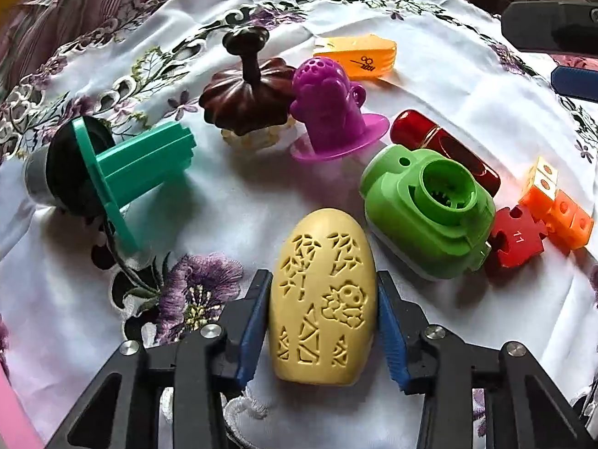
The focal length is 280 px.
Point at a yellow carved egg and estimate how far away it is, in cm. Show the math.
Position in the image: (324, 281)
Endpoints: (270, 294), (376, 298)
Size in pixels = √((376 - 270)² + (298 - 294)²) = 106 px
Real size ≈ 4.0 cm
Distance from the camera = focal length × real size / size in pixels = 280 × 4.0 / 106 = 10.6 cm
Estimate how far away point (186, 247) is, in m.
0.129
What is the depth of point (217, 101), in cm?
14.0
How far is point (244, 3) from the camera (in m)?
0.247
